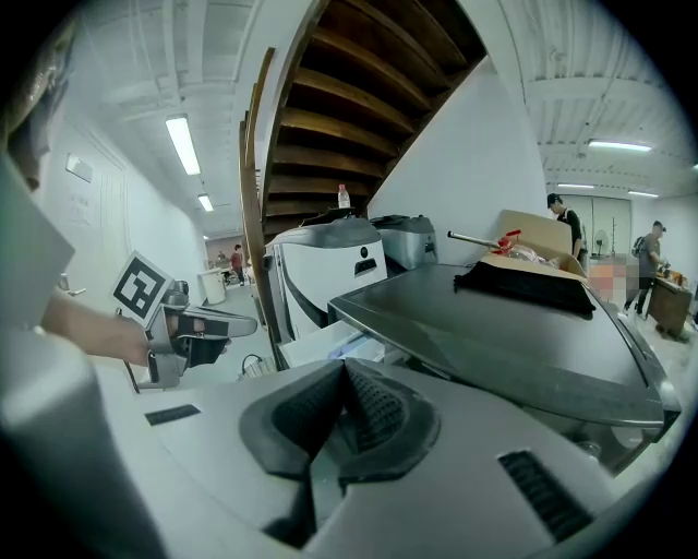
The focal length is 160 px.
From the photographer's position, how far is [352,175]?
1484mm

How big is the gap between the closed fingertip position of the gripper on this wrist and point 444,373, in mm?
134

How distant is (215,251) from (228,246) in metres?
0.38

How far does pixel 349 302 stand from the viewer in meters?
0.37

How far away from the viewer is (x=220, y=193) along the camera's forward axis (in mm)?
3056

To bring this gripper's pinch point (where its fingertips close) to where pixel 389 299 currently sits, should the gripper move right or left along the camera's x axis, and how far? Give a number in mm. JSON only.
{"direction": "right", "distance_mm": 101}

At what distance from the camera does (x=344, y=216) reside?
30.22 inches

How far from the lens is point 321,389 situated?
8.2 cm

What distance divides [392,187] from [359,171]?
0.41 metres

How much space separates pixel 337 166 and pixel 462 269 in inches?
51.00

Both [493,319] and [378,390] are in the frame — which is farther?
[493,319]

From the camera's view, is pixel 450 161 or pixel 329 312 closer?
pixel 329 312

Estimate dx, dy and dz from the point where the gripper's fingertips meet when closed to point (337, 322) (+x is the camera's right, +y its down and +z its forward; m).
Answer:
(-0.017, 0.051, 0.264)

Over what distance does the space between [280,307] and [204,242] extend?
421.3 centimetres

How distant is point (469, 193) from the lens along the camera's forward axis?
110.0 cm

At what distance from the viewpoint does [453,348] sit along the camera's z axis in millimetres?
179

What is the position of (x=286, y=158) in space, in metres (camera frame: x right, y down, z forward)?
(-0.452, -0.868, 1.013)

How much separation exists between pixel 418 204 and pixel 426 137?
25.59 inches

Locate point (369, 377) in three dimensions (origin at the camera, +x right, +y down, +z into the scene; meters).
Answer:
(0.012, 0.055, 0.082)

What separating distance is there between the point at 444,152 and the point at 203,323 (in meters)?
1.79

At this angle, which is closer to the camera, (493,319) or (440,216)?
(493,319)

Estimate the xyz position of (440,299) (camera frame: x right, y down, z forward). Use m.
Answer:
(0.197, 0.048, 0.325)

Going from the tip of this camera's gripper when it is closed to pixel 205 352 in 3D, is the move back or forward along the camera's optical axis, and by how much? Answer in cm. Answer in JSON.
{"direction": "forward", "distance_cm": 8.0}

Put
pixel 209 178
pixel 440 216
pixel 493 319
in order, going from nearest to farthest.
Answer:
pixel 493 319
pixel 440 216
pixel 209 178

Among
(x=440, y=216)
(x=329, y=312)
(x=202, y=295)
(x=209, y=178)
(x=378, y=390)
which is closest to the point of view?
(x=378, y=390)

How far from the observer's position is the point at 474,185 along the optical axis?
1042 mm

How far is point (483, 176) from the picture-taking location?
3.170ft
